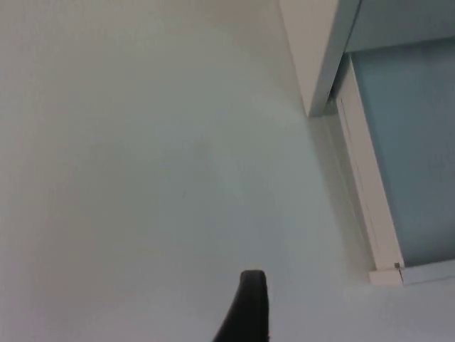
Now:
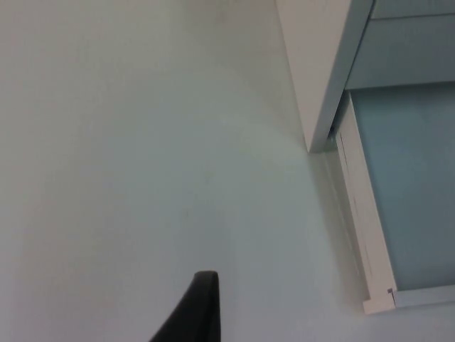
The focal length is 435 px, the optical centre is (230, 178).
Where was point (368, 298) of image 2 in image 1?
[374, 268]
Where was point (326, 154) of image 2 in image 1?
[327, 118]
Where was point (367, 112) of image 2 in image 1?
[369, 69]
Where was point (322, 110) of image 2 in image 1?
[320, 75]
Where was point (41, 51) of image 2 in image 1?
[15, 22]
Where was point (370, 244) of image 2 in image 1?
[376, 215]
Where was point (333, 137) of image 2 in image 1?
[333, 100]
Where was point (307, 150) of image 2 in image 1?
[306, 115]
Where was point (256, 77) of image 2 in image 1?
[248, 35]
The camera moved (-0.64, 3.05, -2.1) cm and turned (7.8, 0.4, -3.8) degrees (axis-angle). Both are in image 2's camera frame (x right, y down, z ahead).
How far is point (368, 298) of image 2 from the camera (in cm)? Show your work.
Same point in image 1: (374, 268)
Lens distortion: small
Without the rotation = (374, 268) rotated by (-7.8, -0.4, 3.8) degrees = (368, 341)
Disparity in y = 341 - 298 = 43 px
Pixels from centre = 341 - 178 = 163 px
Depth = (focal length * move down - pixels from centre * move ahead) / disparity = (435 * 3.05 - 163 * (-2.1)) / 43 = (1326.75 - (-342.3)) / 43 = 1669.05 / 43 = 38.8 cm
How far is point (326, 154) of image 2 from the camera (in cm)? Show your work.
Same point in image 1: (327, 118)
Lens distortion: small
Without the rotation = (327, 118) rotated by (-7.8, -0.4, 3.8) degrees = (325, 184)
Disparity in y = 184 - 154 = 30 px
Pixels from centre = 184 - 178 = 6 px
Depth = (focal length * move down - pixels from centre * move ahead) / disparity = (435 * 3.05 - 6 * (-2.1)) / 30 = (1326.75 - (-12.6)) / 30 = 1339.35 / 30 = 44.6 cm
